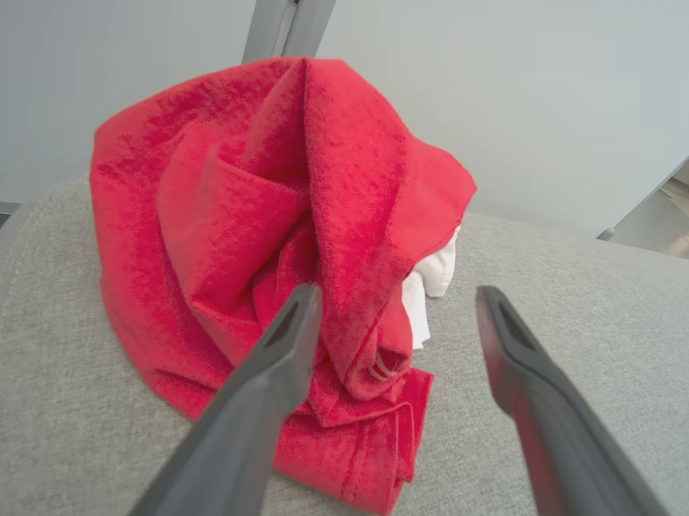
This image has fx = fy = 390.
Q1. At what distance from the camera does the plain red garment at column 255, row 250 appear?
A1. Roughly 0.140 meters

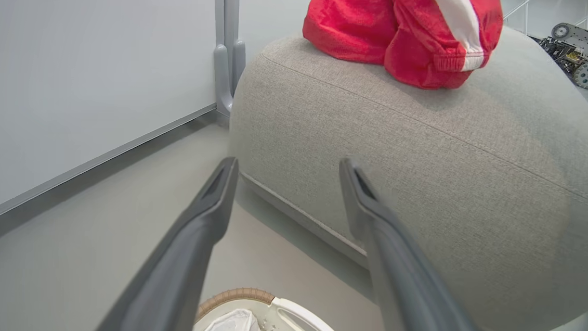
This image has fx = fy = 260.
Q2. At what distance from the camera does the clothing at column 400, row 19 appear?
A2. Roughly 0.272 meters

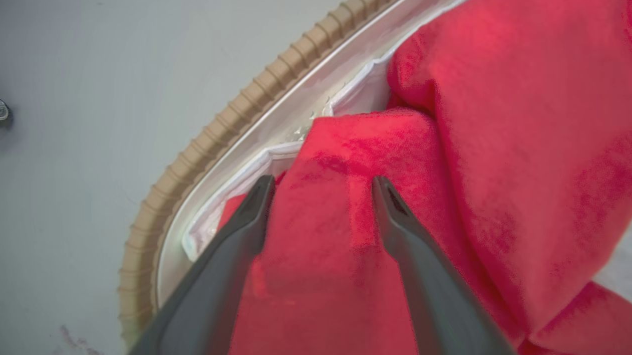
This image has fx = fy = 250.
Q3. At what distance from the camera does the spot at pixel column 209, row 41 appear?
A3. Roughly 0.252 meters

